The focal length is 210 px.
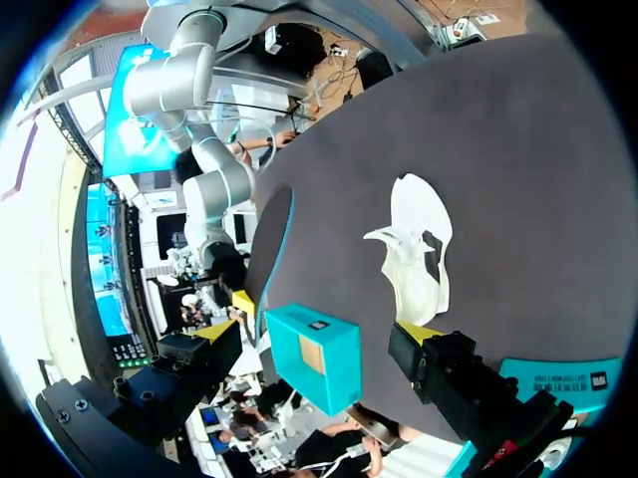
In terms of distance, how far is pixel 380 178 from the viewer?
0.46 m

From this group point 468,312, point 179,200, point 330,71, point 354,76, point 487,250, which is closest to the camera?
point 487,250

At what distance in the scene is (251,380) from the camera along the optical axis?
2.06 m

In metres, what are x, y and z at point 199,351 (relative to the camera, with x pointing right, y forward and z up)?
(-0.045, 0.064, -0.041)

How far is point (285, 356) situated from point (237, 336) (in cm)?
84.1

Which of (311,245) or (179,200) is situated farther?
(179,200)

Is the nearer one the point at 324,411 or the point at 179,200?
the point at 324,411

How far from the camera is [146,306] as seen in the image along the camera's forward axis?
5059mm

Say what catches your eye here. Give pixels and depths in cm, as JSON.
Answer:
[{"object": "shoe", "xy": [419, 248], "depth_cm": 31.8}]

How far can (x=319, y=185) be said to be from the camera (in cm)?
64.4

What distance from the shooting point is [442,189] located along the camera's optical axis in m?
0.35

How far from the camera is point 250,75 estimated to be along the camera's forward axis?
4.255ft

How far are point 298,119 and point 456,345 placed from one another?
2.28m

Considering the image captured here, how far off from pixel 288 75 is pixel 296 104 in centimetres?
35.1

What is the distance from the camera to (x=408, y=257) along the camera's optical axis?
0.901ft

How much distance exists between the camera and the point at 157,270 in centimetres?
547.7

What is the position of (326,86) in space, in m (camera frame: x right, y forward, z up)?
(0.088, 1.553, 1.462)

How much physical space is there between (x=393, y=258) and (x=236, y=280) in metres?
0.27
